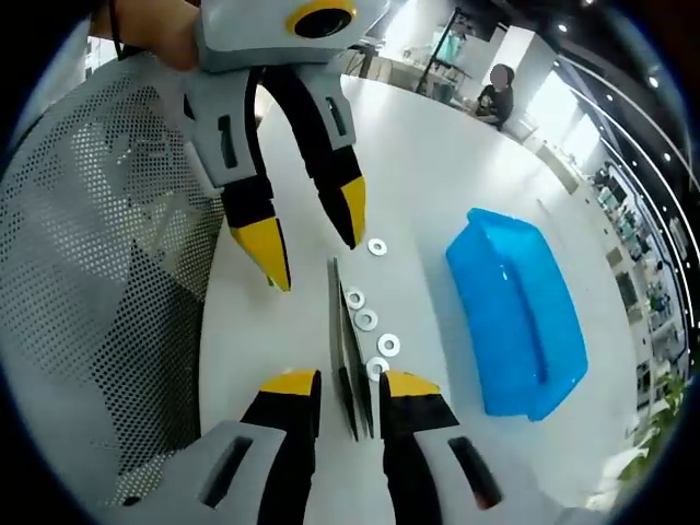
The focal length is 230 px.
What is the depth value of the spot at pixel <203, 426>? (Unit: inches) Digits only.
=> 3.5
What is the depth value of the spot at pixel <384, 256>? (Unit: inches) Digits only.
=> 7.2
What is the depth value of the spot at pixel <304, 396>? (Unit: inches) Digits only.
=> 3.2
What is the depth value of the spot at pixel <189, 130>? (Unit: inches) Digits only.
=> 2.7
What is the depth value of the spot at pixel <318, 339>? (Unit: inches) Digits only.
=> 5.4
